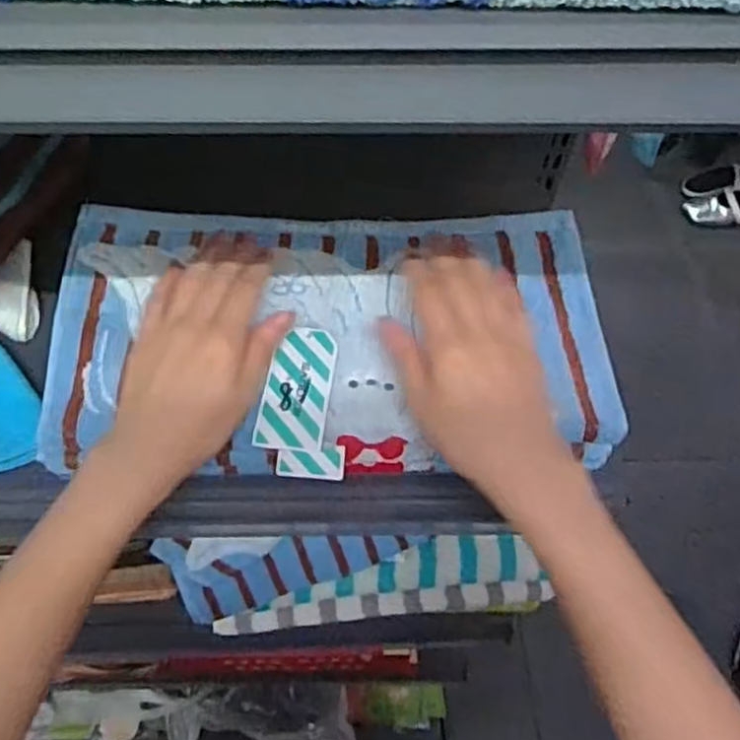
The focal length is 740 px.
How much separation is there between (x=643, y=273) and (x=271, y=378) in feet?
5.930

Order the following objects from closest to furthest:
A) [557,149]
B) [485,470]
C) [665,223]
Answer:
[485,470], [557,149], [665,223]

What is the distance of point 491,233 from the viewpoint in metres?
0.520

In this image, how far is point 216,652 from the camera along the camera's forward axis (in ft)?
2.954

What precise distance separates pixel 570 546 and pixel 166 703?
3.097ft

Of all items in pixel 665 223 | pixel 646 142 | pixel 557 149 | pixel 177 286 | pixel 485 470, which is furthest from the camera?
pixel 665 223

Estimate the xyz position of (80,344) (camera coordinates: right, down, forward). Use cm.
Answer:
(-18.0, -1.6, 45.0)

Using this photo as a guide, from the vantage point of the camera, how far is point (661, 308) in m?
1.983

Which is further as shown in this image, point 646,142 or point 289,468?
point 646,142

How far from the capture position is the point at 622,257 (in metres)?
2.087

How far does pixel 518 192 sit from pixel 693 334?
4.644ft

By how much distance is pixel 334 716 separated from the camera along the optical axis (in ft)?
3.552

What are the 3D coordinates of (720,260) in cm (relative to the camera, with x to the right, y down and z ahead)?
(90.0, -28.4, 195.4)

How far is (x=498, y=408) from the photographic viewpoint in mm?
384

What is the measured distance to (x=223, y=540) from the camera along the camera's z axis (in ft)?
2.146

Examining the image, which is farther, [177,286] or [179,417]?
[177,286]

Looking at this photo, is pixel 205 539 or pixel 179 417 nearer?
pixel 179 417

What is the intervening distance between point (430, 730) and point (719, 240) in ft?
4.885

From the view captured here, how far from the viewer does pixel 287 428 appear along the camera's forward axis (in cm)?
42.2

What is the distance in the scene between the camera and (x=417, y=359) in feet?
1.335

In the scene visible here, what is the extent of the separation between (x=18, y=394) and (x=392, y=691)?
882 mm

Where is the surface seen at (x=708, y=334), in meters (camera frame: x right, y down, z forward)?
(0.837, -0.090, 1.890)

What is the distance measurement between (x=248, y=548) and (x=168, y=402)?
305mm
